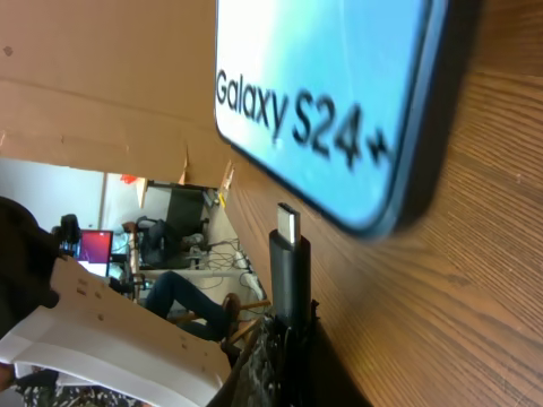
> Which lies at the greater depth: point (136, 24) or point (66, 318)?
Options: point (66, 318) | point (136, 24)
point (136, 24)
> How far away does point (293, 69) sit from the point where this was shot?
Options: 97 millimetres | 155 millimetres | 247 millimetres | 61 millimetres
61 millimetres
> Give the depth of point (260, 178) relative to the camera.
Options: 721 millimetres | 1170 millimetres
721 millimetres
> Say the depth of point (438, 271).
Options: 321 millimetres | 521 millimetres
321 millimetres
